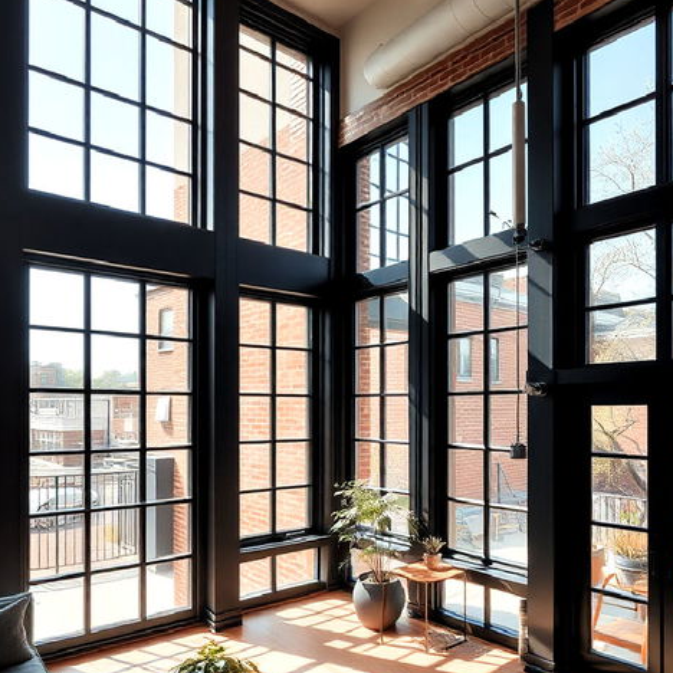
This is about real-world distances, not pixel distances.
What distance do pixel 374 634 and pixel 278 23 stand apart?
5.02m

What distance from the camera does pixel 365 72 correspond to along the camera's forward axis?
212 inches

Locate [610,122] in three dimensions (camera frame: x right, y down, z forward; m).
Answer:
(1.72, -1.34, 3.98)

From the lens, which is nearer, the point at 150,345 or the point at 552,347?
the point at 552,347

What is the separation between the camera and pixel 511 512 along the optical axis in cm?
449

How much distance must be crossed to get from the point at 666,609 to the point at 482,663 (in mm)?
1263

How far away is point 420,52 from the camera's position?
4.82m

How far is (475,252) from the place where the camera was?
4649mm

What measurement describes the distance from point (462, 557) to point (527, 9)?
3.85 m

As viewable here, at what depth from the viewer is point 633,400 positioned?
3733 millimetres

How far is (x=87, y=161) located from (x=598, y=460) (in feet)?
12.9

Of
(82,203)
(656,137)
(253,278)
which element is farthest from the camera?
(253,278)

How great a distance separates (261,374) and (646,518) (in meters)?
3.11

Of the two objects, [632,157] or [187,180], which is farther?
[187,180]

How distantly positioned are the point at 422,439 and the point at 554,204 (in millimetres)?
2013

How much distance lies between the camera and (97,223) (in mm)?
4473

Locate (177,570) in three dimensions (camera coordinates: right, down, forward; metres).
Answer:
(-1.18, 1.74, 4.99)

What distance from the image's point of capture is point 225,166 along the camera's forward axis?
16.7ft

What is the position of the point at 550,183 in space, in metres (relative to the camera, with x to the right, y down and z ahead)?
(1.37, -0.98, 4.09)

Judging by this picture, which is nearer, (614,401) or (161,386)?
(614,401)

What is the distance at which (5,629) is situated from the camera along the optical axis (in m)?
3.43

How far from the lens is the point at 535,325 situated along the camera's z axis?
4.18 metres

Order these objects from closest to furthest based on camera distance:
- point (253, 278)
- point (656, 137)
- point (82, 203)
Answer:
point (656, 137) → point (82, 203) → point (253, 278)
